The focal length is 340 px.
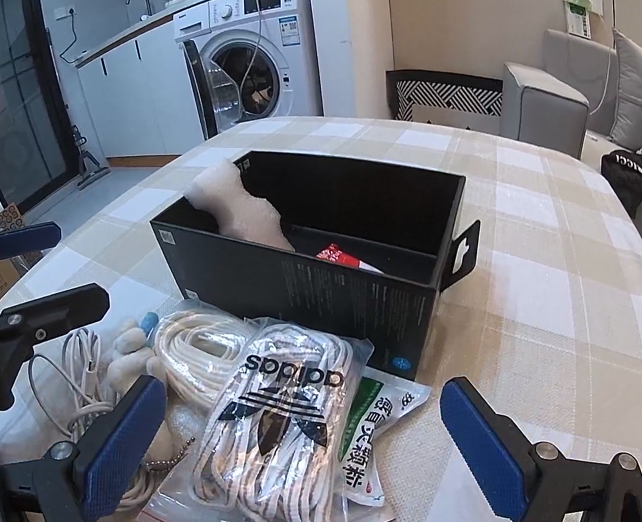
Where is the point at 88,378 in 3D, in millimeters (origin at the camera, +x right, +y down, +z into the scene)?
(-129, 63, 144)

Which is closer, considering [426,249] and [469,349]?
[469,349]

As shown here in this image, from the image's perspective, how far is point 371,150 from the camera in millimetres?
447

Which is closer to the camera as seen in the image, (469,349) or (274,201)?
(469,349)

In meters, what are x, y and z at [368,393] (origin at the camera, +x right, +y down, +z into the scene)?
(0.025, 0.068, 0.162)

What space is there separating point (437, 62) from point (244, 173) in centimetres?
144.6

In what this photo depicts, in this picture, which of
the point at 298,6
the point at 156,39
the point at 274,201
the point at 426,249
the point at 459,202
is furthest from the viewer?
the point at 156,39

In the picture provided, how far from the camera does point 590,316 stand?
192mm

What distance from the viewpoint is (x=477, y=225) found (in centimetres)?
18.3

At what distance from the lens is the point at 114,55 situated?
1378 millimetres

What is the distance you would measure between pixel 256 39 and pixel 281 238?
109.5 cm

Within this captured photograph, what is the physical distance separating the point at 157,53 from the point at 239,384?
1.762m

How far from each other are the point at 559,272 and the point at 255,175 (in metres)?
0.276

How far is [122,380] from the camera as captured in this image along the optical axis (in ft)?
0.492

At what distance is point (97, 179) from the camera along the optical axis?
191.5 centimetres

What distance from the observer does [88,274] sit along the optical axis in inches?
11.27

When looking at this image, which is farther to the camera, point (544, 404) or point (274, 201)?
point (274, 201)

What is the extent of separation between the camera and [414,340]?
15.1 cm

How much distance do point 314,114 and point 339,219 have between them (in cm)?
100.1

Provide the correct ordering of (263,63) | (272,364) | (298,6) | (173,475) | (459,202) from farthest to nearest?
1. (263,63)
2. (298,6)
3. (459,202)
4. (272,364)
5. (173,475)

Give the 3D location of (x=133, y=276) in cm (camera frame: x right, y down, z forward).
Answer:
(-17.3, 1.1, 27.5)

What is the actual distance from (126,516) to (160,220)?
0.184m

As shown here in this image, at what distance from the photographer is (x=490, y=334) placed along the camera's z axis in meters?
0.194
